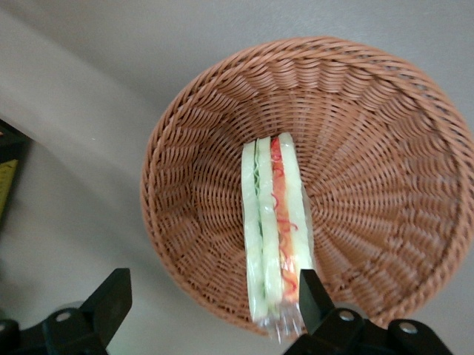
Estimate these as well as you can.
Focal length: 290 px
Question: Is the basket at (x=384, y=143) still farther away than 80 millimeters along the line the tool tip is pointing?
A) Yes
B) No
Answer: A) Yes

Question: Move the jaws to point at the basket: how far each way?
A) left: 147 millimeters, up: 69 millimeters
B) right: 147 millimeters, up: 69 millimeters
C) right: 147 millimeters, down: 69 millimeters
D) left: 147 millimeters, down: 69 millimeters
Answer: B) right: 147 millimeters, up: 69 millimeters

